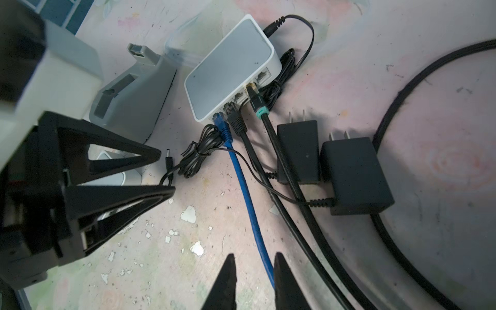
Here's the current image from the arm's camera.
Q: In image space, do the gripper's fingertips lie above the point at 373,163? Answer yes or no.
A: no
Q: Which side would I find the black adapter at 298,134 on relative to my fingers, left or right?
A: right
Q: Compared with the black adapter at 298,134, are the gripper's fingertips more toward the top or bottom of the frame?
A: bottom
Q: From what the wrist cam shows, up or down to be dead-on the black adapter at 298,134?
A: up
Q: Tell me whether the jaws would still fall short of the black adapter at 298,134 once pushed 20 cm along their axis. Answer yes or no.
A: no
